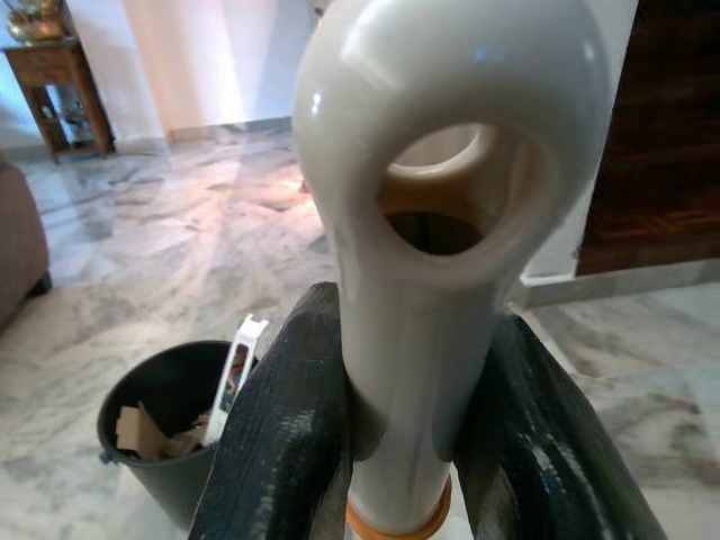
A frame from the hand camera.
Determine whether the surface at (314,367) is located at a distance greater than 40 millimetres from the camera. Format: JSON
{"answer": true}
Determine whether the surface at (361,358) is located at a distance greater than 100 millimetres from the camera. Format: JSON
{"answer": false}
Determine whether the surface at (426,509) is located at a distance greater than 50 millimetres from the camera. Format: JSON
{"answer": true}
Determine whether the surface at (407,524) is located at a distance greater than 50 millimetres from the camera. Format: JSON
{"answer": true}
Determine whether the surface at (659,448) is located at a distance greater than 1600 millimetres from the camera. Format: JSON
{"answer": false}
Determine whether the surface at (168,451) is located at a distance greater than 1300 millimetres from the camera. Format: JSON
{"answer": false}
distance camera the surface at (172,351)
Give it in mm. Format: JSON
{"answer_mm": 885}
